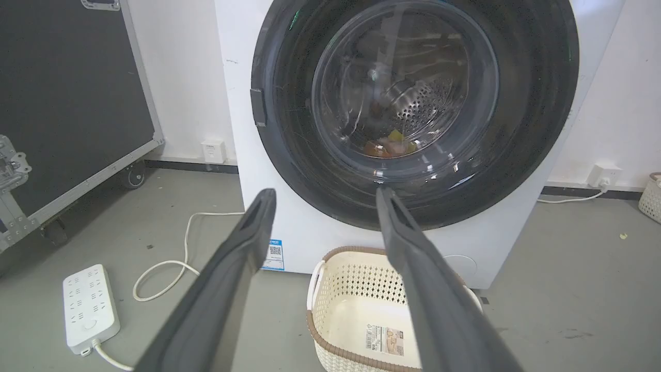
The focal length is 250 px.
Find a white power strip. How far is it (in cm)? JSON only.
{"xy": [90, 313], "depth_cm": 56.0}
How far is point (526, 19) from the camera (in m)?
0.330
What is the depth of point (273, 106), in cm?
42.7
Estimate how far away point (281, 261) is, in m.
0.655
